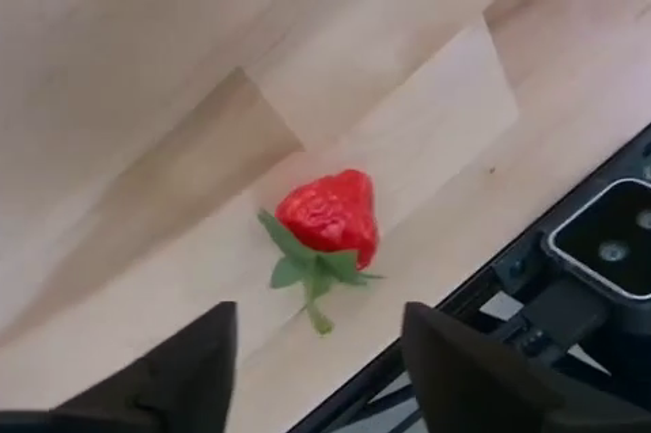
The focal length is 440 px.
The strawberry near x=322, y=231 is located 3.3 centimetres from the end effector's fingertips.
